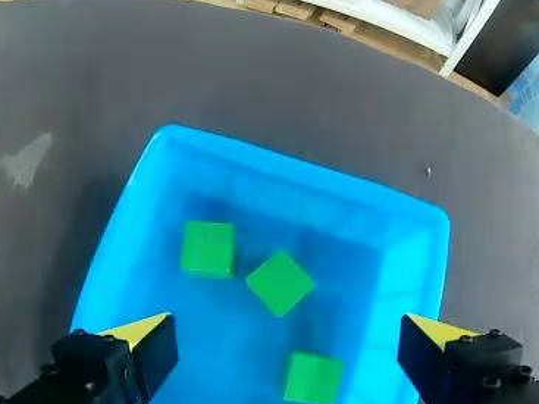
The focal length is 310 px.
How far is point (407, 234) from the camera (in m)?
0.18
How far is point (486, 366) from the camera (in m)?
0.06
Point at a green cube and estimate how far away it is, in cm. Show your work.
Location: (281, 282)
Endpoints: (262, 264), (297, 302)
Apparent size = sqrt((297 - 262)^2 + (302 - 264)^2) = 52 px
Actual size: about 2.8 cm
Distance from the camera = focal length * actual size / apparent size = 310 * 2.8 / 52 = 16.7 cm
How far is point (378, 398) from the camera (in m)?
0.14
